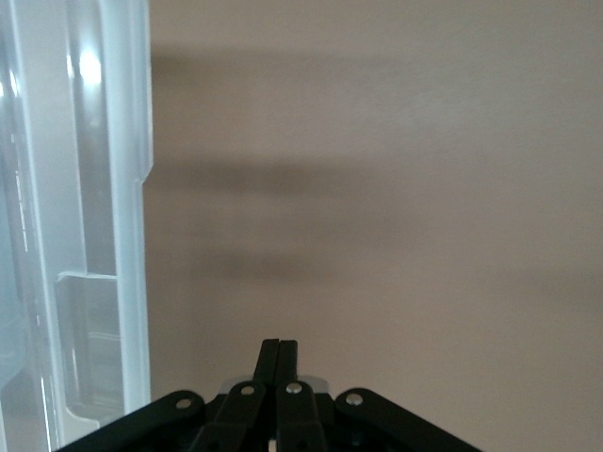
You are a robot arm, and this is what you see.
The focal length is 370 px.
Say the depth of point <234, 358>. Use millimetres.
396
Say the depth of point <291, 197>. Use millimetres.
345
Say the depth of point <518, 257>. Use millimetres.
334
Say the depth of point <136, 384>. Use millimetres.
209
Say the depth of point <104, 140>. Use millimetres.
183
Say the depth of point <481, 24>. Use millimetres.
291
